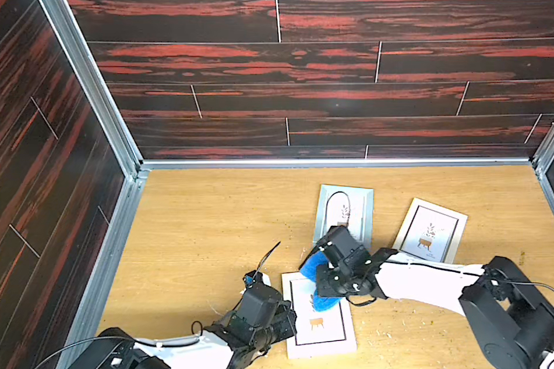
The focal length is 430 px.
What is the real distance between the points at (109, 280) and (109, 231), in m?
0.183
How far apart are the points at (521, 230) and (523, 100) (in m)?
0.333
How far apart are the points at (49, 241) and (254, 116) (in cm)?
55.3
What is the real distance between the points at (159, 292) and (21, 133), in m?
0.425
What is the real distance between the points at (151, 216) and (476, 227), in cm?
84.6
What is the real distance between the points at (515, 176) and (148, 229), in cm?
101.0
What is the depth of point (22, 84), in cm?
80.7
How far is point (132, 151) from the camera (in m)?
1.219
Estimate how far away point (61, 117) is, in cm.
93.1
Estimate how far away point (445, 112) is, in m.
1.113
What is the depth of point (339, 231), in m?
0.770
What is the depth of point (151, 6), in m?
0.898
